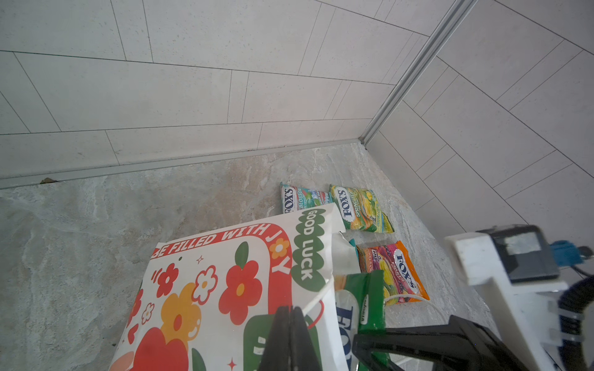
Comparing the spot at pixel [529, 27] with the spot at pixel [126, 227], the nearer to the camera is the spot at pixel [126, 227].
Comparing the spot at pixel [54, 185] with the spot at pixel [368, 160], the nearer to the camera is the spot at pixel [54, 185].
Comparing the spot at pixel [274, 194] with the spot at pixel [87, 204], the nearer to the camera is the spot at pixel [87, 204].
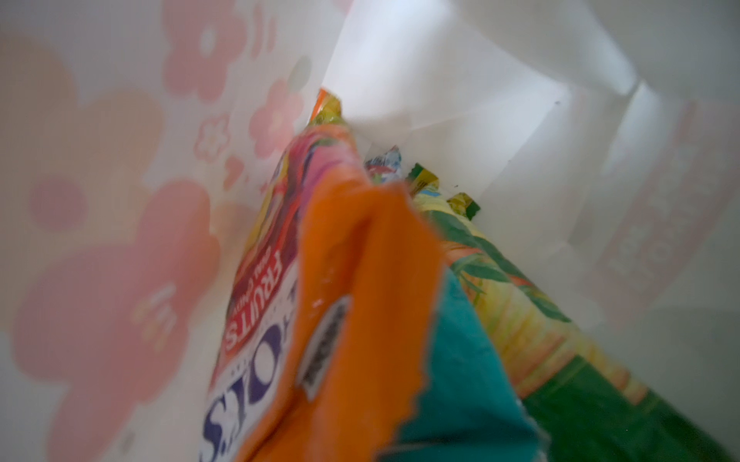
Comparing the spot at pixel [548, 253] with the spot at pixel [485, 135], the nearer to the camera is the spot at pixel [548, 253].
Comparing the spot at pixel [629, 129] with the spot at pixel [233, 411], the nearer to the camera is the spot at pixel [233, 411].
Comparing the spot at pixel [267, 287] with the spot at pixel [550, 189], the nearer to the camera is the spot at pixel [267, 287].
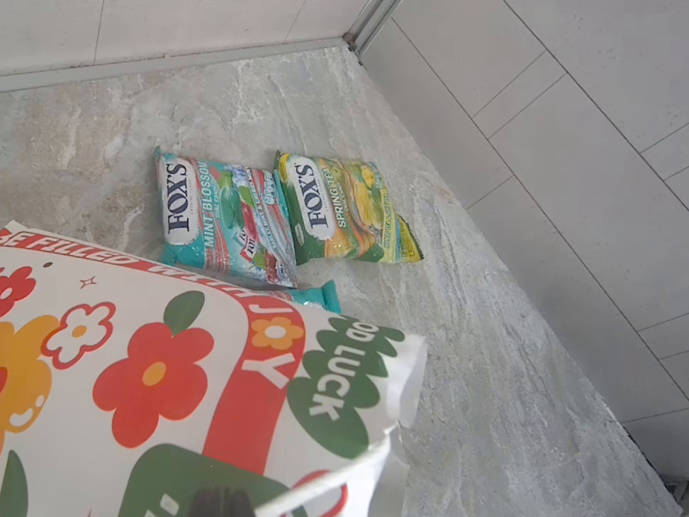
Comparing the spot at pixel [451, 45] with the spot at pixel [55, 15], the nearer to the camera is the spot at pixel [55, 15].
Comparing the spot at pixel [225, 159] with the spot at pixel [415, 345], the nearer to the camera is the spot at pixel [415, 345].
Comparing the spot at pixel [602, 58] with the spot at pixel [251, 189], the nearer to the camera is the spot at pixel [251, 189].
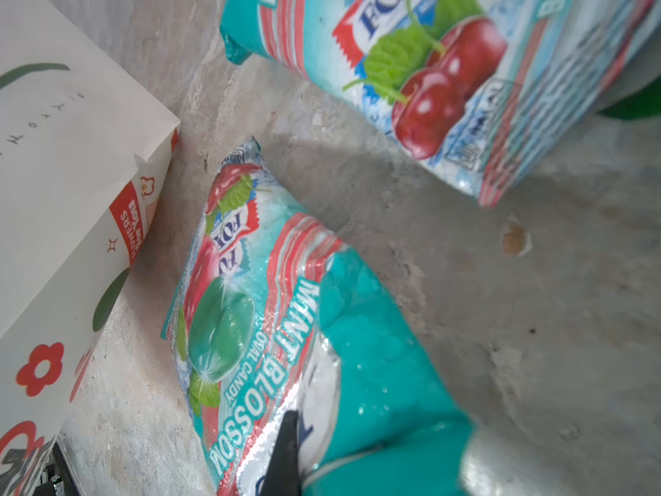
Comparing the spot at pixel [72, 211] with the spot at pixel [7, 375], the nearer to the camera is the spot at pixel [7, 375].
Comparing the spot at pixel [131, 262] with the spot at pixel [578, 43], the nearer to the camera is the spot at pixel [578, 43].
